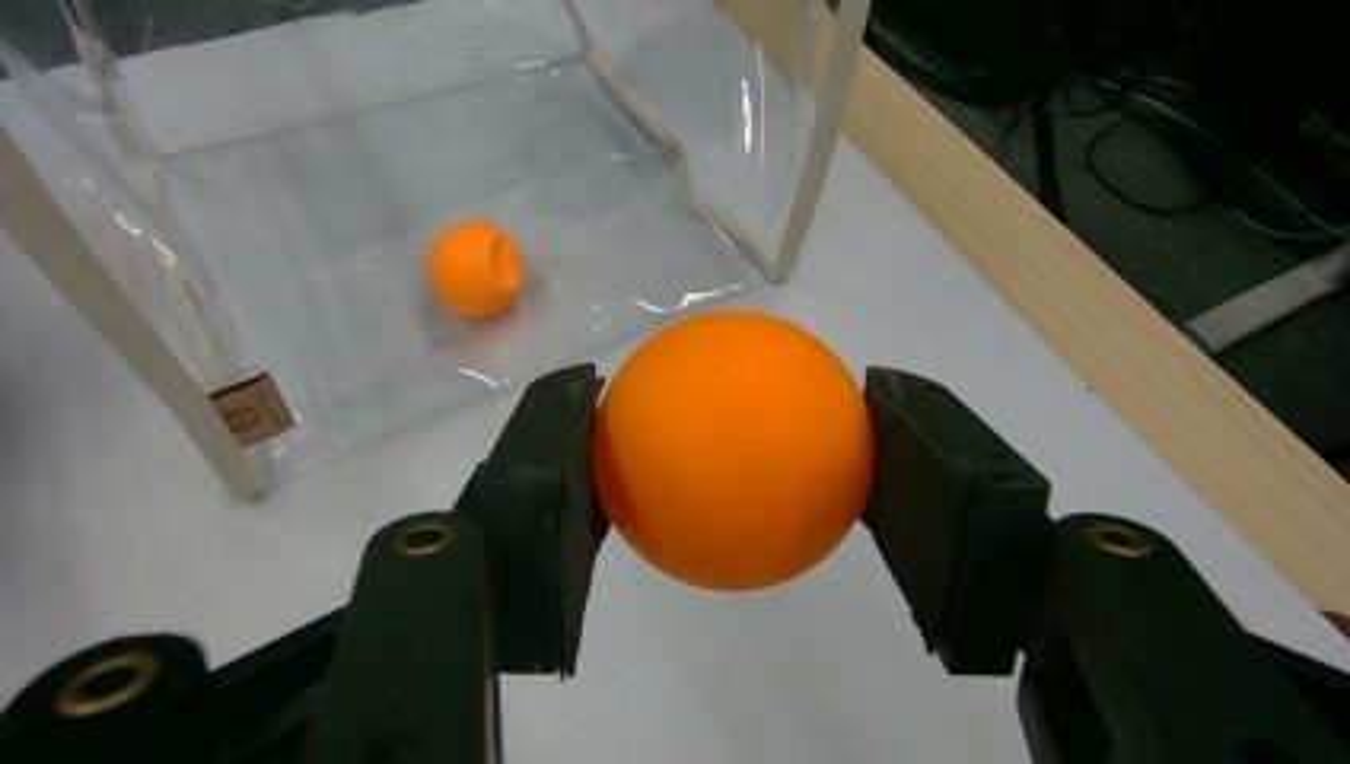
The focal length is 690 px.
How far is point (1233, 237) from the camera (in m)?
1.342
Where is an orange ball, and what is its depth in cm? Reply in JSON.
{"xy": [476, 262], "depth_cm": 27.9}
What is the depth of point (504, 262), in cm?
28.8
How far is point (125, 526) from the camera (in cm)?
24.5
